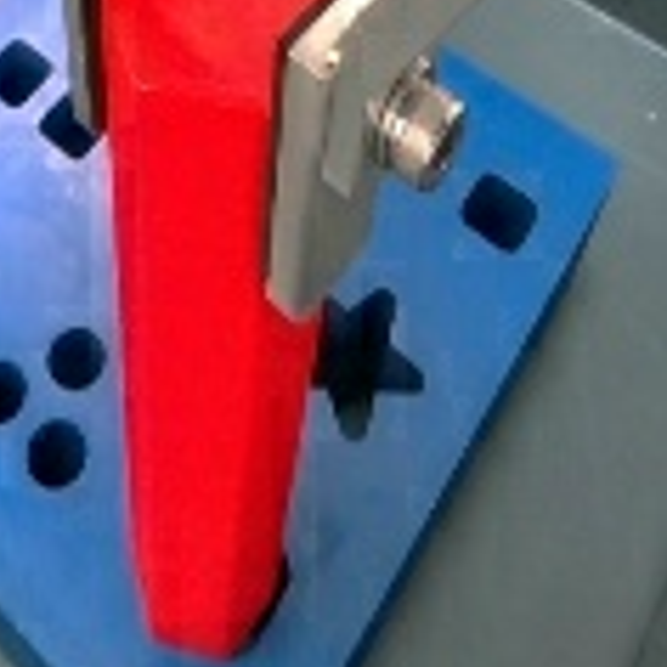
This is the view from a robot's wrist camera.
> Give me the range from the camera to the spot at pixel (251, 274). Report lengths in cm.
Looks like 14.3 centimeters.
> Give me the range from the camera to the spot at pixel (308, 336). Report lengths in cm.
Looks like 16.6 centimeters.
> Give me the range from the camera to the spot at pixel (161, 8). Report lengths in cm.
Looks like 13.2 centimeters.
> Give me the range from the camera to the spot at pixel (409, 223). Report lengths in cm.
Looks like 31.7 centimeters.
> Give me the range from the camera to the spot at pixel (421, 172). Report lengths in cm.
Looks like 11.4 centimeters.
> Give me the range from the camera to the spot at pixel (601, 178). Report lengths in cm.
Looks like 33.7 centimeters.
